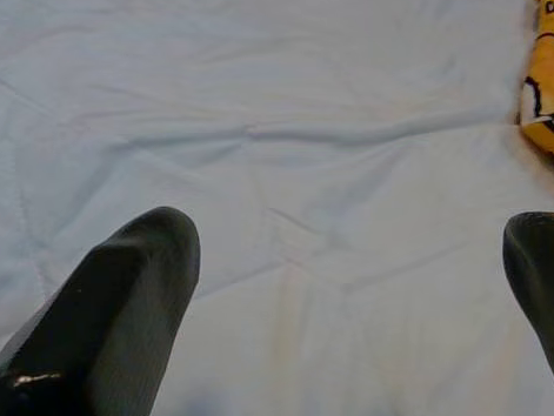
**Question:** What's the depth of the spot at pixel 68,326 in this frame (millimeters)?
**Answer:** Approx. 64 mm.

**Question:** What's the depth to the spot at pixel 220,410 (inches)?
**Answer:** Approx. 8.1 in.

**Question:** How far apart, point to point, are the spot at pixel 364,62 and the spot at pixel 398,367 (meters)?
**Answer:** Approx. 0.217 m.

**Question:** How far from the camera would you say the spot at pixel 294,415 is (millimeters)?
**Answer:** Approx. 207 mm.

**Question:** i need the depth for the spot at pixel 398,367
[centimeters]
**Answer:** Approx. 22.0 cm.

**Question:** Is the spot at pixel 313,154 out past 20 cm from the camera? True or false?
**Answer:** True.

